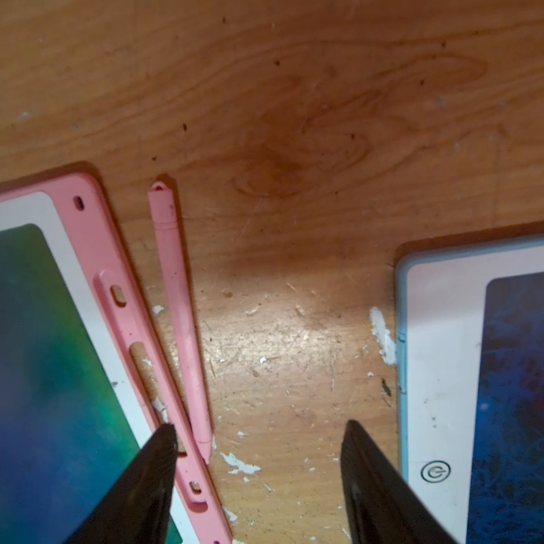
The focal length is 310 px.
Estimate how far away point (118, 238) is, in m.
0.11
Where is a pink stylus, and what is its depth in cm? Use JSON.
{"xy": [162, 205], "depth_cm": 10.9}
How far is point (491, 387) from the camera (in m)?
0.12
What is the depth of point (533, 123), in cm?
9.5
